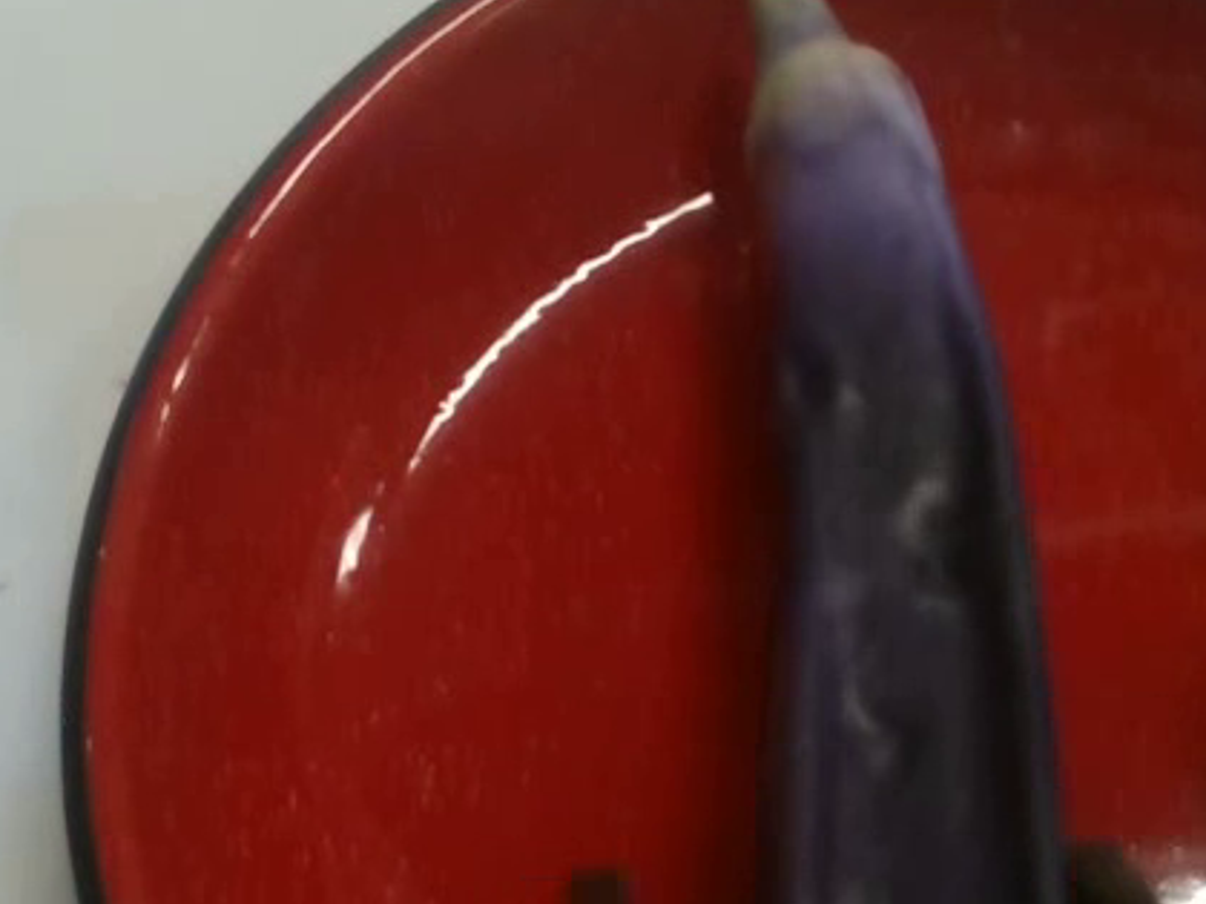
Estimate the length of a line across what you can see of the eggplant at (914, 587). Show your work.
Real size ≈ 3.0 cm
Opposite edges: (786, 590), (1033, 586)
Size in pixels = sqrt((1033 - 786)^2 + (590 - 586)^2) = 247 px
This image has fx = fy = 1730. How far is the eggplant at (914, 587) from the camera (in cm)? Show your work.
Distance from the camera = focal length * real size / size in pixels = 1730 * 3.0 / 247 = 21.0 cm
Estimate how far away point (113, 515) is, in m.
0.22
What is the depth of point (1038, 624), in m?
0.21
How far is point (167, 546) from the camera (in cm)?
22.3
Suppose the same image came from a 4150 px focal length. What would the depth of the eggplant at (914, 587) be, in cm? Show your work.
Distance from the camera = focal length * real size / size in pixels = 4150 * 3.0 / 247 = 50.4 cm
